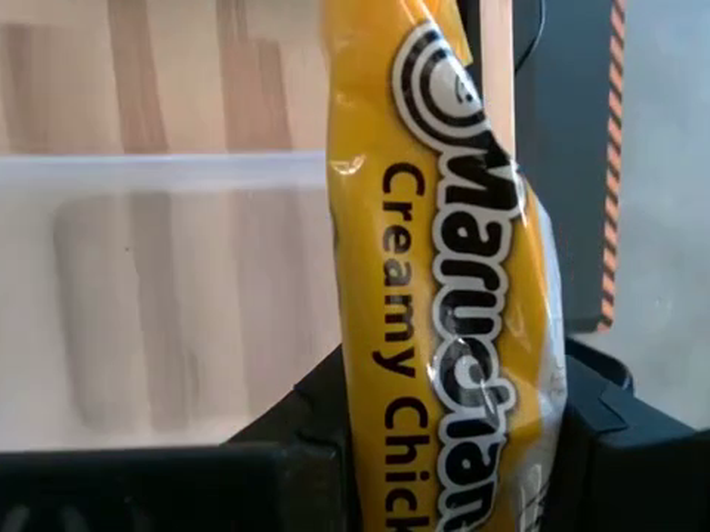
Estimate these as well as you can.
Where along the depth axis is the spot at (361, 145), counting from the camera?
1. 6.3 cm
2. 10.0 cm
1
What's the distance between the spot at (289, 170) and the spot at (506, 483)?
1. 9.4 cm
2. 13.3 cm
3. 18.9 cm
3
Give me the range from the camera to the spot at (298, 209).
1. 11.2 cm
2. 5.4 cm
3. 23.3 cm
3
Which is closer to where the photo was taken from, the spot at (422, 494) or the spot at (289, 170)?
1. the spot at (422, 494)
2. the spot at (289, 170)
1
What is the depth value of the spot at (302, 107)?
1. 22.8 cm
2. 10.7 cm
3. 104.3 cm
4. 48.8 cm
1
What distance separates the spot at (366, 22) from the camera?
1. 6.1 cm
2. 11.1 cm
1
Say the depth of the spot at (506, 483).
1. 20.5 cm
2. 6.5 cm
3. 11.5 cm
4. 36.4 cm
2
